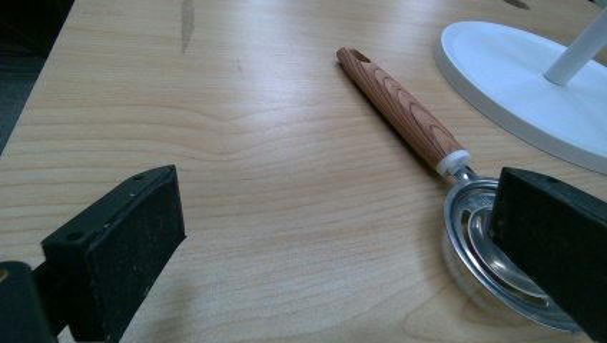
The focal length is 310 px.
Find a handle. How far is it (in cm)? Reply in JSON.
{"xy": [428, 137], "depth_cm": 16.8}
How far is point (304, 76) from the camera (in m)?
0.210
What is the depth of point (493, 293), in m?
0.120
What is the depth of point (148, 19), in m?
0.218
